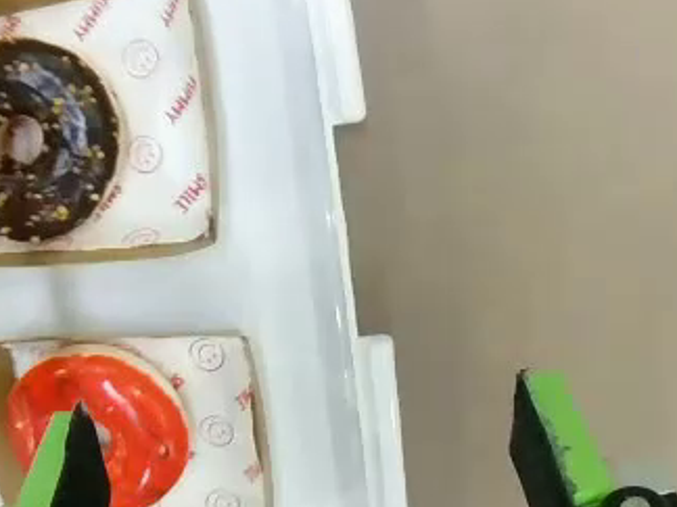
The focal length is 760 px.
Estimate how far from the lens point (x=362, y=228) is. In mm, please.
I'd estimate 357 millimetres.

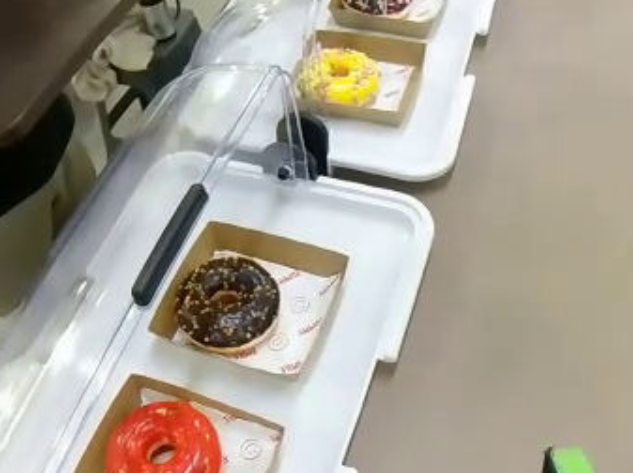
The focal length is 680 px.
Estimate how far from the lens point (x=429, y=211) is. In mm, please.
I'd estimate 644 millimetres.

